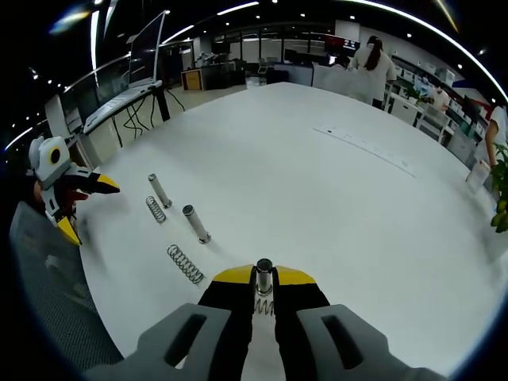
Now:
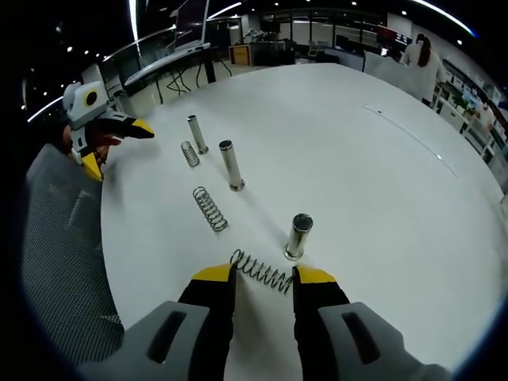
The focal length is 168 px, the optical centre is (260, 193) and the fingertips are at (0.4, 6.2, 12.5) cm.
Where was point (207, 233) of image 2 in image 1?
[187, 285]
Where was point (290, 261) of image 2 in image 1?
[262, 296]
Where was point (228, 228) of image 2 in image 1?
[205, 279]
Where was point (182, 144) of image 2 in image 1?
[146, 200]
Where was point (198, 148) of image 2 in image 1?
[162, 203]
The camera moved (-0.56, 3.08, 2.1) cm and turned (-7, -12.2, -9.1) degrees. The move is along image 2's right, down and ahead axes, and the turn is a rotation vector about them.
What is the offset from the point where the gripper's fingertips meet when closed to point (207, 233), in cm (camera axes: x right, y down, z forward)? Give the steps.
In image 1: (187, 285)
Lens distortion: too large to triangulate
Estimated depth ≈ 15.2 cm
Right of the camera ≈ -5.0 cm
Down from the camera ≈ 3.9 cm
Offset = (right, down, depth) - fingertips = (-5.0, 3.9, 15.2) - (0.4, 6.2, 12.5) = (-5.4, -2.3, 2.7) cm
Between the fingers? no
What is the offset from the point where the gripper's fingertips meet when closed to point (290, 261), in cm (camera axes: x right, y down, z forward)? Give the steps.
In image 1: (262, 296)
Lens distortion: too large to triangulate
Estimated depth ≈ 13.1 cm
Right of the camera ≈ 2.5 cm
Down from the camera ≈ 5.7 cm
Offset = (right, down, depth) - fingertips = (2.5, 5.7, 13.1) - (0.4, 6.2, 12.5) = (2.1, -0.5, 0.6) cm
Between the fingers? maybe
